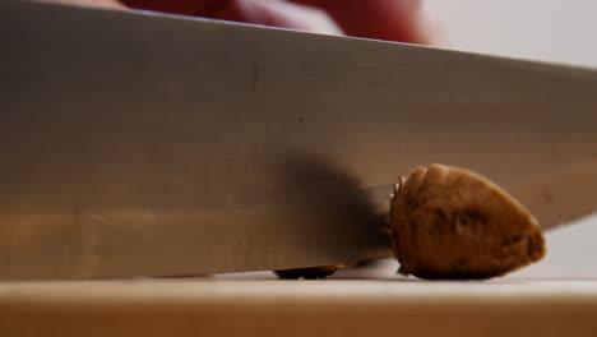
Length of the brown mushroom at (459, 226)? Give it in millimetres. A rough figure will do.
25 mm
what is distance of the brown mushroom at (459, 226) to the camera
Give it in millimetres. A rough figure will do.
148 mm
